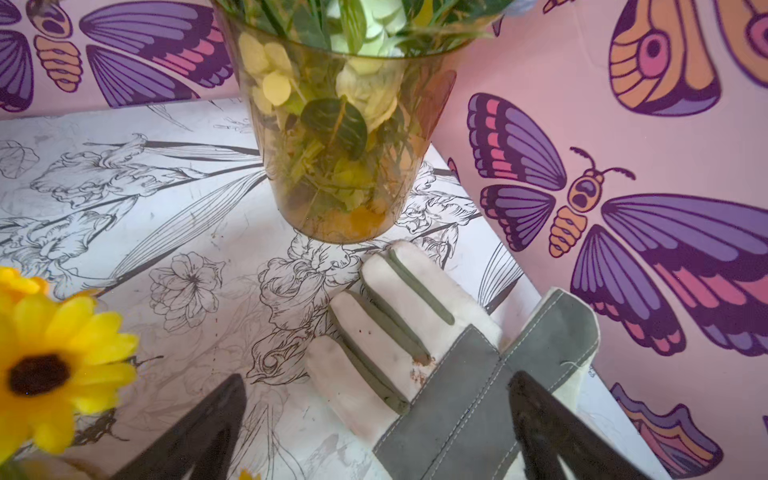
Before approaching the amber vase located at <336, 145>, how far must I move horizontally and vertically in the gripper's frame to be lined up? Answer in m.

0.028m to the left and 0.059m up

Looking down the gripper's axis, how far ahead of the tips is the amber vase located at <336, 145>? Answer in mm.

approx. 116mm

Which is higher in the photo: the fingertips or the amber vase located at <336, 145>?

the amber vase located at <336, 145>

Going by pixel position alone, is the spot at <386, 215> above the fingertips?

yes

